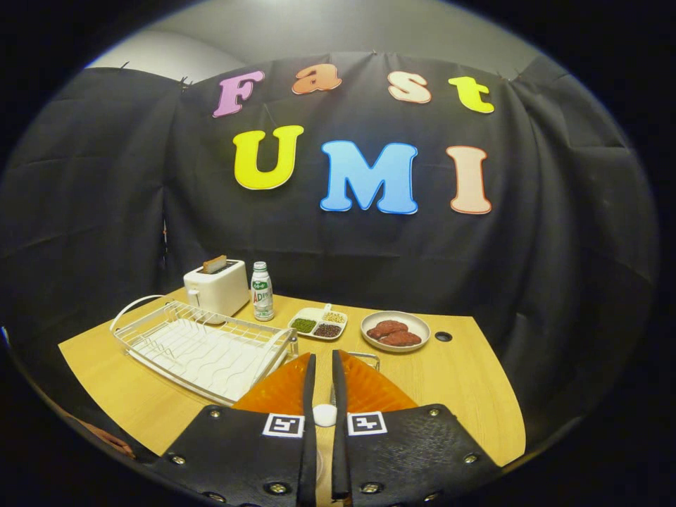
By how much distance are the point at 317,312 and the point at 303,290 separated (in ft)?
0.640

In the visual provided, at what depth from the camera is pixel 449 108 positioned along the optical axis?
0.668 metres

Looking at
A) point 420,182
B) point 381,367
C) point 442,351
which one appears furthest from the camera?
point 420,182

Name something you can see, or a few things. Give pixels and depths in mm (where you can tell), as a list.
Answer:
- white divided dish [318, 324]: 624 mm
- wooden table [469, 394]: 330 mm
- grey bowl [396, 331]: 598 mm
- white bottle [263, 291]: 614 mm
- basket [365, 359]
- white toaster [217, 287]: 564 mm

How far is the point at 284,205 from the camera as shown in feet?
2.733

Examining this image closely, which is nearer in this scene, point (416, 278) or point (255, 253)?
point (416, 278)

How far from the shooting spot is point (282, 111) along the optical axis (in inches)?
30.12

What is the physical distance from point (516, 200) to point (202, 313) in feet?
3.781

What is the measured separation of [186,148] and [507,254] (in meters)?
1.521

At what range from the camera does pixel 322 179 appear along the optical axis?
31.37 inches

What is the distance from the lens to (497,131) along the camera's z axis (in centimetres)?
63.9

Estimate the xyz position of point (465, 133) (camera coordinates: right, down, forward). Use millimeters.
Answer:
(498, -539, 678)

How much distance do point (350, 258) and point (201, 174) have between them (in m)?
0.788

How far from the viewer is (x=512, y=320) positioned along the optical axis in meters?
0.710

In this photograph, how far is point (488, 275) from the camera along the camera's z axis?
75.3 centimetres

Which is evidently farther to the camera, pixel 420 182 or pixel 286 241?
pixel 286 241

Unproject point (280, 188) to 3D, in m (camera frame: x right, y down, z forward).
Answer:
(-0.214, -0.284, 0.823)

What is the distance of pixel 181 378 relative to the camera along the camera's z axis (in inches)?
11.50
